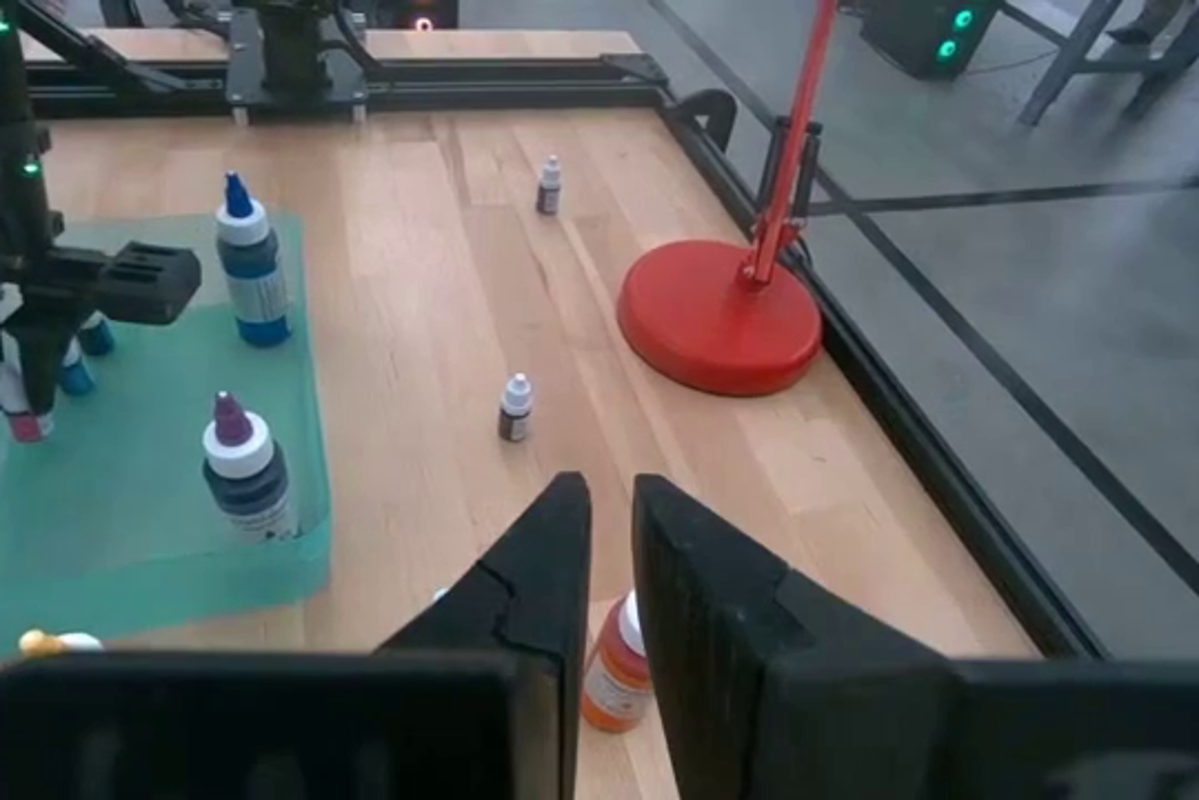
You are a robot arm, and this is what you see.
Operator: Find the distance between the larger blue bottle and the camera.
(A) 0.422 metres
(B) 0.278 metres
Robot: (A)
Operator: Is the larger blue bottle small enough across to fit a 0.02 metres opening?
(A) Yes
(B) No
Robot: (B)
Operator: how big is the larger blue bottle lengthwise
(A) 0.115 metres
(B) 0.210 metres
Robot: (A)
